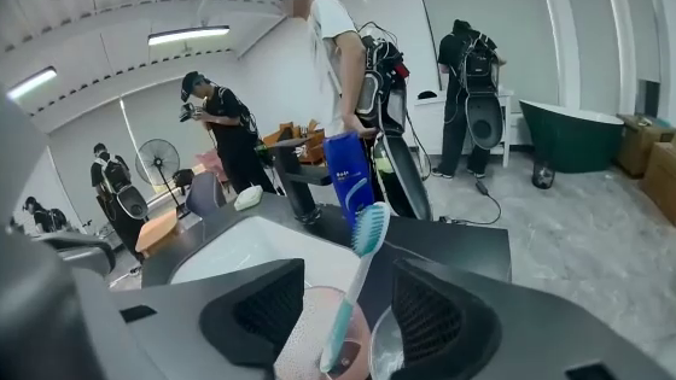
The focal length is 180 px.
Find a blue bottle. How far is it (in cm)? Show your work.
Position in the image: (351, 175)
Opposite edges: (332, 184), (369, 174)
Span in pixels = sqrt((369 - 332)^2 + (184 - 174)^2) = 38 px
True span: about 5.6 cm
Distance = focal length * true span / span in pixels = 180 * 5.6 / 38 = 26.5 cm
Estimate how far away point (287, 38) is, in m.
2.82
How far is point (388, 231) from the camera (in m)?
0.31
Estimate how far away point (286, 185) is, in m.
0.38
